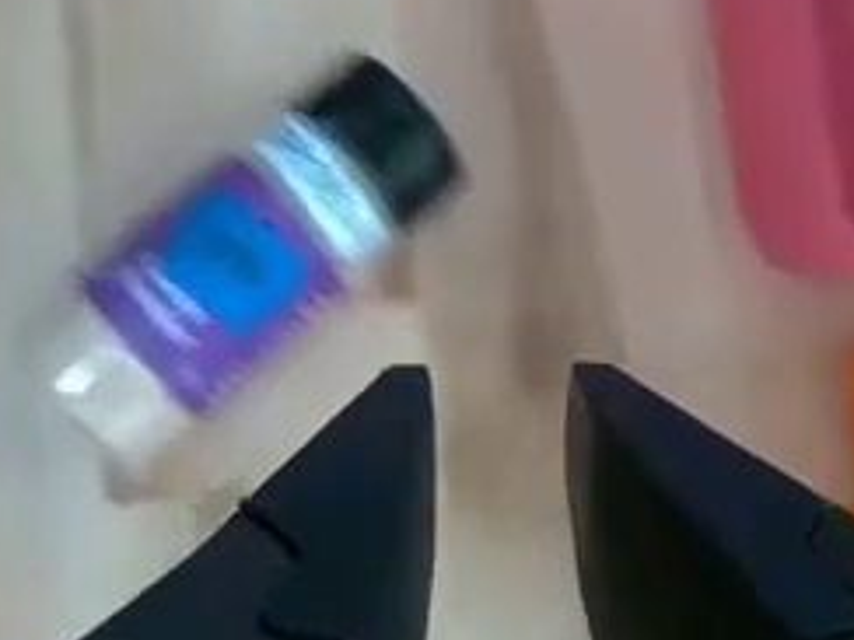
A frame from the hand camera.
Quick check: width of the purple-labelled jar at x=236, y=264, in centimeters? A rough figure will do.
Answer:
roughly 4 cm
What is the longest dimension of the purple-labelled jar at x=236, y=264, in centimeters? A rough figure will do.
Answer:
11 cm, roughly.
